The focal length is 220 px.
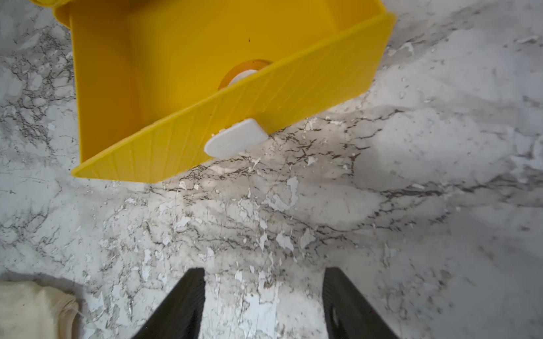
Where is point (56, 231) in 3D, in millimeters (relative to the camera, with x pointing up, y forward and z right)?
(-56, 205, -210)

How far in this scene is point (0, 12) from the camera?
30.0 centimetres

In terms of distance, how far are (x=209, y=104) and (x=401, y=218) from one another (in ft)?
0.41

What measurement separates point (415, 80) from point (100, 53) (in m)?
0.23

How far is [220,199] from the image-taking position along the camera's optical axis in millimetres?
167

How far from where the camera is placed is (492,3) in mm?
143

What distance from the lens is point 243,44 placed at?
17.9 centimetres

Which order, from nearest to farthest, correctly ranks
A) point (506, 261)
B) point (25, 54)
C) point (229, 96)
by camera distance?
point (229, 96) → point (506, 261) → point (25, 54)

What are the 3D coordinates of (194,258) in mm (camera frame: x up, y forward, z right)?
(-62, 166, -58)

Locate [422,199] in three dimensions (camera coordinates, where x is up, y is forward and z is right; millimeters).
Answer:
(-16, 137, 87)

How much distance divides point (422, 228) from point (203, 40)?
0.21 meters

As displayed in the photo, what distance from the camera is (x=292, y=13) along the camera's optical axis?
172mm

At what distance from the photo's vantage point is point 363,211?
14.3 centimetres

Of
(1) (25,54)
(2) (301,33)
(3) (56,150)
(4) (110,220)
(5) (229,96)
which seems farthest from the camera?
(1) (25,54)

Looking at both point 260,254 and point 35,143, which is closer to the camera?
point 260,254

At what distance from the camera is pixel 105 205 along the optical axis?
19.5 centimetres

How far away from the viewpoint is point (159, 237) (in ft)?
0.58

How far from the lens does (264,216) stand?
0.16 m

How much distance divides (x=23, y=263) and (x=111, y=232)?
4.51 inches

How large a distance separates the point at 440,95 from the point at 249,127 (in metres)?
0.12

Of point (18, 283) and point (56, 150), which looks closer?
point (18, 283)

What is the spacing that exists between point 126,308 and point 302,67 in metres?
0.21

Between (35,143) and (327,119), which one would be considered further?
(35,143)
